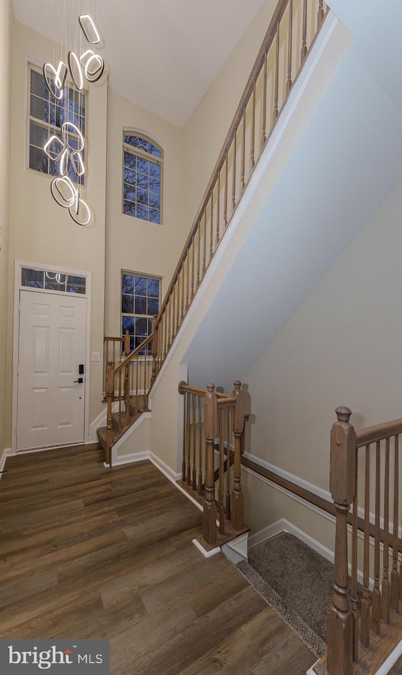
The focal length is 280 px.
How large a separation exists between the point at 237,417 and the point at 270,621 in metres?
1.19

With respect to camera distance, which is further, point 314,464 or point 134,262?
point 134,262

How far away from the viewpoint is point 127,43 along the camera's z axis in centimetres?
419

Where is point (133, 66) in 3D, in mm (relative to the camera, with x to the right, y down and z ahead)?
(-1101, -4415, 4488)

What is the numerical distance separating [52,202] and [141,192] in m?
1.85

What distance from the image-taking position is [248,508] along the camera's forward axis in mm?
3672

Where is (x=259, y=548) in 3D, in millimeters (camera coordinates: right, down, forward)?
(576, 2064, 2699)

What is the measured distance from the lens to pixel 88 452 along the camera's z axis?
3.78 meters

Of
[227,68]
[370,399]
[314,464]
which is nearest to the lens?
[370,399]

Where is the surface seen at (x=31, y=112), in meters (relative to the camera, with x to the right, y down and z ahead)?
(-2.43, -3.22, 3.94)

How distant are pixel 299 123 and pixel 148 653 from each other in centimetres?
306

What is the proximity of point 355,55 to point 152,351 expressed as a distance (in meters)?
3.07

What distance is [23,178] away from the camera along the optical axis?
3.76m

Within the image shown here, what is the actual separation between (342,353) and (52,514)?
3.01 metres

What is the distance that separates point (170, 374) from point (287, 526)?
2.12m

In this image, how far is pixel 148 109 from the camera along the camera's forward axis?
520 centimetres

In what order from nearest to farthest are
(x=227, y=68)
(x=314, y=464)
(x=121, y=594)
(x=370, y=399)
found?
(x=121, y=594)
(x=370, y=399)
(x=314, y=464)
(x=227, y=68)

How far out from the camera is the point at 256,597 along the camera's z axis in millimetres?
1669

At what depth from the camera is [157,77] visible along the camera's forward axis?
467 cm

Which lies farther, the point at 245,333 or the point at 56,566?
the point at 245,333

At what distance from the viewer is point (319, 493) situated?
2.83 metres

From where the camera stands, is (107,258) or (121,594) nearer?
(121,594)

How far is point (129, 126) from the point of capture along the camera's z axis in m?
4.98
